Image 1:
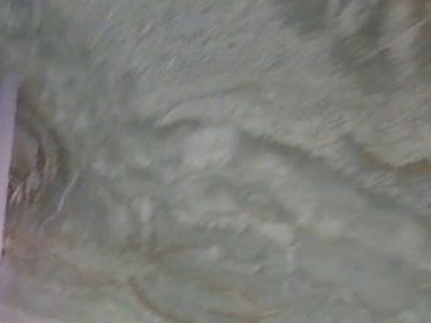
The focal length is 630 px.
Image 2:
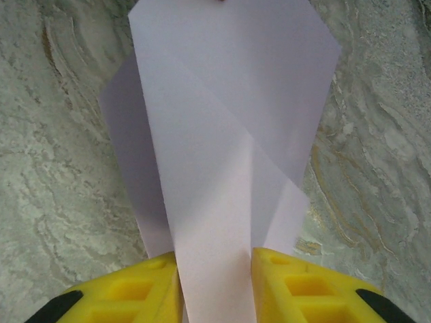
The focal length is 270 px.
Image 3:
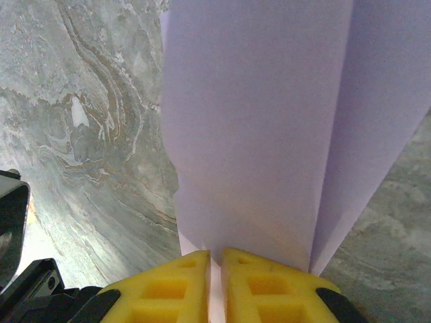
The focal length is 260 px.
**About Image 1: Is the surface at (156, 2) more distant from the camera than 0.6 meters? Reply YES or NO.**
NO.

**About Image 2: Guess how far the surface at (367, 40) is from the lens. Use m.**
The depth is 0.172 meters.

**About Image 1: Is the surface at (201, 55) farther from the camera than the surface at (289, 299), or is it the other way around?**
I think the surface at (201, 55).

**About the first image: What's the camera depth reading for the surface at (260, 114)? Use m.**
Roughly 0.218 meters.

